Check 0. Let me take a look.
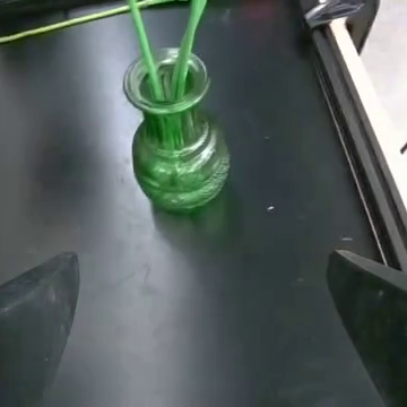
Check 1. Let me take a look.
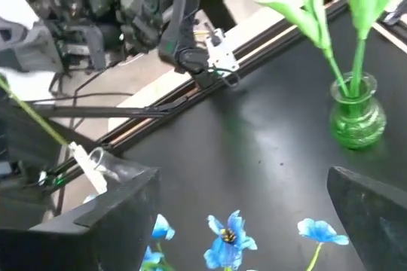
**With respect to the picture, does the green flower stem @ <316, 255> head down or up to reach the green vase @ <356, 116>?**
up

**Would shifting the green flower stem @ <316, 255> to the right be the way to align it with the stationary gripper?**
no

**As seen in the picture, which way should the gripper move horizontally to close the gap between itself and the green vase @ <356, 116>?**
right

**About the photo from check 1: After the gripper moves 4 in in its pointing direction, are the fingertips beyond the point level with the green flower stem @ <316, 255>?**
no

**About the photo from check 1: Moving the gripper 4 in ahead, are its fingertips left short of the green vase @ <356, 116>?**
yes

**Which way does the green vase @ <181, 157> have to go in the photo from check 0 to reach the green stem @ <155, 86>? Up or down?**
up

